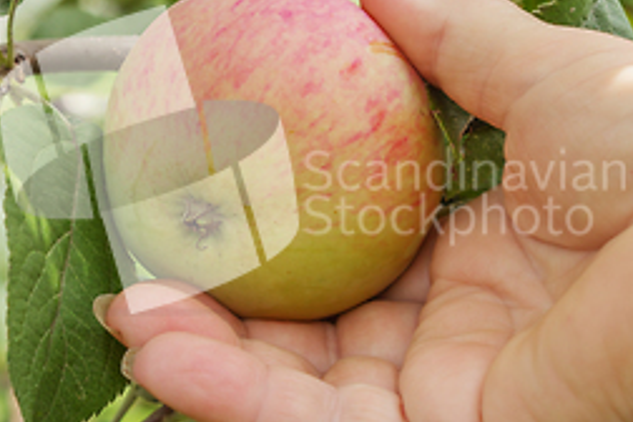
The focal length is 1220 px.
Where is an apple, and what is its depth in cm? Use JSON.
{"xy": [272, 151], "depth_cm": 25.2}
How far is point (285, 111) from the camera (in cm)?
25.1
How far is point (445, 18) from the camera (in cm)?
26.1
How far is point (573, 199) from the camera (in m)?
0.26
